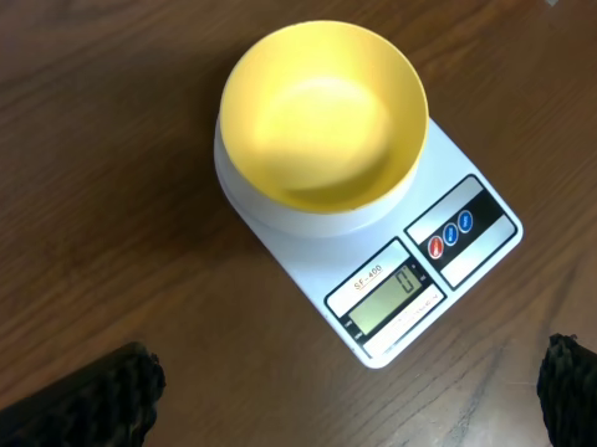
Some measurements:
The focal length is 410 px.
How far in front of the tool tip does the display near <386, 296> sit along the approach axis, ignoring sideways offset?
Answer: around 0.155 m
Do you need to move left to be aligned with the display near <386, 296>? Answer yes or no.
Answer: no
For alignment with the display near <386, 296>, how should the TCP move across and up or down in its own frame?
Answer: 0.023 m to the right and 0.093 m down
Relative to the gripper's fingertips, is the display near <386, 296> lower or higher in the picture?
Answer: higher
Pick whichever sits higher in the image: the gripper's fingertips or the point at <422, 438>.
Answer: the gripper's fingertips
